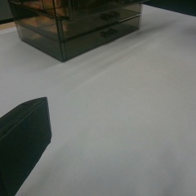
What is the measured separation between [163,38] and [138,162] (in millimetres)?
319

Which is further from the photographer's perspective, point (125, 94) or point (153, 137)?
point (125, 94)

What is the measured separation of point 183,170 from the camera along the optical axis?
15.4 centimetres

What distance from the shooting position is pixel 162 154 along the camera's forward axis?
0.17 m

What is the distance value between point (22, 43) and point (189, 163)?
34.6cm

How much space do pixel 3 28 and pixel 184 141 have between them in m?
0.46

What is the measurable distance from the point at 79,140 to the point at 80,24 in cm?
19.7

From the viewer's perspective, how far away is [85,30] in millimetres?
306

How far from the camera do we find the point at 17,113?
0.07 meters

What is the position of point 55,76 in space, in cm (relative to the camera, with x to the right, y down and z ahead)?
(-6.2, -3.2, 27.3)

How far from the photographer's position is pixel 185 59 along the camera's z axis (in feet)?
1.02

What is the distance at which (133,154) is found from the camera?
6.64 inches

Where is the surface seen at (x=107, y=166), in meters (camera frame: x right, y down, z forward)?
(0.009, 0.062, 0.162)

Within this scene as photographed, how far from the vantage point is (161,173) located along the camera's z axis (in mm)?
153

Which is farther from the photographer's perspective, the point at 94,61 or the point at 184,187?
the point at 94,61

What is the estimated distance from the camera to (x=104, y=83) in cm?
25.8

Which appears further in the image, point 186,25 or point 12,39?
point 186,25
